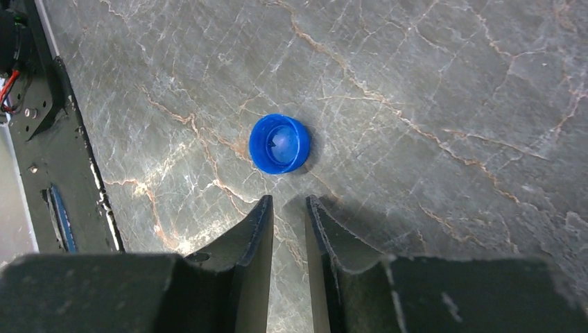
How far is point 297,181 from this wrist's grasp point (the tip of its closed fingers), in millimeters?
13

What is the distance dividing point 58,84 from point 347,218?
30.1cm

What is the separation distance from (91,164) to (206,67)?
0.146 metres

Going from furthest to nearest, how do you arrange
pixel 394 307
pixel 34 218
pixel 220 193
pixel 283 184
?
pixel 34 218 > pixel 220 193 > pixel 283 184 > pixel 394 307

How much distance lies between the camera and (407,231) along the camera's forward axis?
0.430 feet

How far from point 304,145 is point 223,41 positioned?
91 millimetres

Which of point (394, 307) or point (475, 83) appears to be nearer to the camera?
point (394, 307)

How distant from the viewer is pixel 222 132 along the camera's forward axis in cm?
18.3

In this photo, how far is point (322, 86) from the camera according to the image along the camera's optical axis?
152 millimetres

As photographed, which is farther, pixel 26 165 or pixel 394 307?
pixel 26 165

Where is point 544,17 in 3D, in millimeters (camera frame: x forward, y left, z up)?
(110, -93, 55)

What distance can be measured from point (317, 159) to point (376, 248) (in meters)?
0.051

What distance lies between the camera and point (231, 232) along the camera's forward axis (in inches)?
3.82

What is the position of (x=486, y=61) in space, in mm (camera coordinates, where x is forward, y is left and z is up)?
(118, -77, 42)

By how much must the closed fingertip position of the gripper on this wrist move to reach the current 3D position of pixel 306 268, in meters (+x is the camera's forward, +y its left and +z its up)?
(0.005, -0.009, -0.035)

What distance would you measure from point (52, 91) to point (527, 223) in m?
0.361

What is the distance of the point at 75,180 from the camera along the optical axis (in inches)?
10.38

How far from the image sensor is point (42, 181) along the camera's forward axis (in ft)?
0.944

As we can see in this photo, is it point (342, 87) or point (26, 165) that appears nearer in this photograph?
point (342, 87)

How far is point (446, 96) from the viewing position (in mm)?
125

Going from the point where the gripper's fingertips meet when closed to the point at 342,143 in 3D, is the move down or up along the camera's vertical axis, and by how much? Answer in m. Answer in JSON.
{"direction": "up", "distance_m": 0.029}

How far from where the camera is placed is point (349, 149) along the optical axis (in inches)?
5.69

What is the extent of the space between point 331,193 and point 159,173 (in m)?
0.130

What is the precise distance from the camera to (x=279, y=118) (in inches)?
6.01

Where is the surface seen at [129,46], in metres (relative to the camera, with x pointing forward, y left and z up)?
(0.232, 0.127, 0.094)

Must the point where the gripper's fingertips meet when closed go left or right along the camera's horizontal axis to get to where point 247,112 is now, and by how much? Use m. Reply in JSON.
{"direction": "left", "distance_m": 0.024}

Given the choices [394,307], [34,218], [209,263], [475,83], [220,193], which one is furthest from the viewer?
[34,218]
